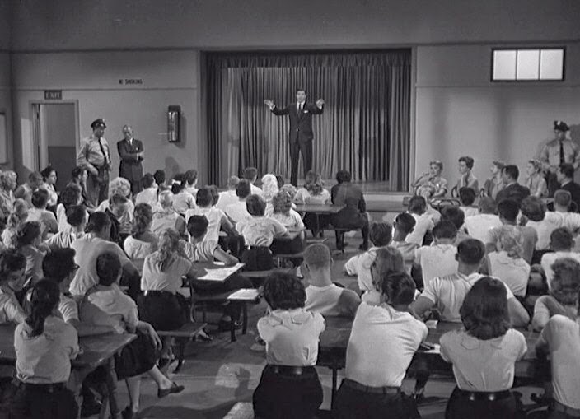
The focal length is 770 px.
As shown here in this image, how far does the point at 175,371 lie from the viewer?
566cm

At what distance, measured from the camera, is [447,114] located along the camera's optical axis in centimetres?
1302

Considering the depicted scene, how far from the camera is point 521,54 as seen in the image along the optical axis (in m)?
12.7

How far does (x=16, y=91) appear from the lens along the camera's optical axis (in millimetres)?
14453

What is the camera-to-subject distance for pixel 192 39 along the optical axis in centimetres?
1366

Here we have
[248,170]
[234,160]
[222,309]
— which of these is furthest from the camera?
[234,160]

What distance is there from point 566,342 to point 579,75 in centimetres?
999

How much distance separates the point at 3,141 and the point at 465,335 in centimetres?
1254

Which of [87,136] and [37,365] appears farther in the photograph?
[87,136]

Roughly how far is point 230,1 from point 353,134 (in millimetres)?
3531

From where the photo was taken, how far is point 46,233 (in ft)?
23.8

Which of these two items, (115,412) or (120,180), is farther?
(120,180)

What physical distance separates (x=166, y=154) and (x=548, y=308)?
10.8 metres

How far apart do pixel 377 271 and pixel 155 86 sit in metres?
10.5

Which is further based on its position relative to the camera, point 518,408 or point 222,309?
point 222,309

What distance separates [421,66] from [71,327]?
33.7 feet

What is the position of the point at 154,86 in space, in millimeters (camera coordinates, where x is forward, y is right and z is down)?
(13930, -2458, -2227)

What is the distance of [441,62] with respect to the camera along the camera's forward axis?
42.3 ft

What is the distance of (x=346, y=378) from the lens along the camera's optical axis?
3.71m

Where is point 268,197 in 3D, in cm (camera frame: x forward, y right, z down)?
(1017, -28, -15)

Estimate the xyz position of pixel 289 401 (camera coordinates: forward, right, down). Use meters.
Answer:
(3.75, 0.00, 0.94)

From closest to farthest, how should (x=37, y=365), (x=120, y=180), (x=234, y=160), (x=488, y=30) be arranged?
(x=37, y=365)
(x=120, y=180)
(x=488, y=30)
(x=234, y=160)

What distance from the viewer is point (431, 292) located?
4492mm
